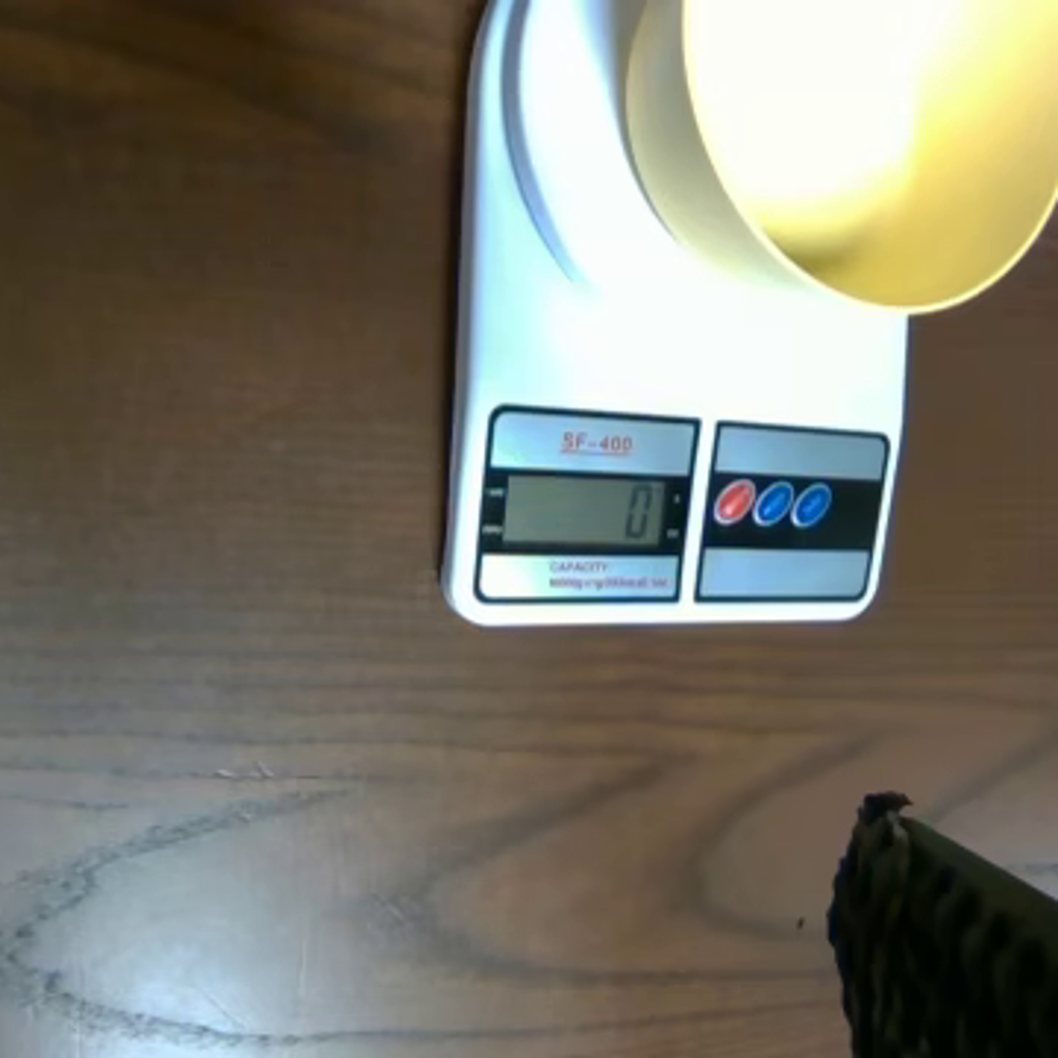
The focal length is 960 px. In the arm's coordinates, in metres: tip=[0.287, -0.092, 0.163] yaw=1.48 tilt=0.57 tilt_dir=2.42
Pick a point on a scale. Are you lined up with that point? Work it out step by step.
Scale: at (680, 392)
Going straight down, the gripper lands at: (192, 648)
Error right in the image ~ 0.135 m
Error up in the image ~ 0.074 m
Image right, in the arm's axes = (cos(yaw), sin(yaw)) = (cos(1.48), sin(1.48)) = (0.091, 0.996)
Image up, in the arm's axes = (-sin(yaw), cos(yaw)) = (-0.996, 0.091)
Move = error right * image right + error up * image up = 0.135 * (0.091, 0.996) + 0.074 * (-0.996, 0.091) = (-0.061, 0.141) m
New position = tip + move = (0.287, -0.092) + (-0.061, 0.141) = (0.226, 0.049) m
Distance to move = sqrt((-0.061)**2 + 0.141**2) = 0.154 m
Lined up (within 0.02 m)? 0.154 >= 0.02, so no
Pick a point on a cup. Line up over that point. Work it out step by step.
Cup: at (856, 127)
Going straight down, the gripper lands at: (192, 648)
Error right in the image ~ 0.177 m
Error up in the image ~ 0.149 m
Image right, in the arm's axes = (cos(yaw), sin(yaw)) = (cos(1.48), sin(1.48)) = (0.091, 0.996)
Image up, in the arm's axes = (-sin(yaw), cos(yaw)) = (-0.996, 0.091)
Move = error right * image right + error up * image up = 0.177 * (0.091, 0.996) + 0.149 * (-0.996, 0.091) = (-0.132, 0.190) m
New position = tip + move = (0.287, -0.092) + (-0.132, 0.190) = (0.155, 0.098) m
Distance to move = sqrt((-0.132)**2 + 0.190**2) = 0.231 m
Lined up to begin with (within 0.02 m)? 0.231 >= 0.02, so no
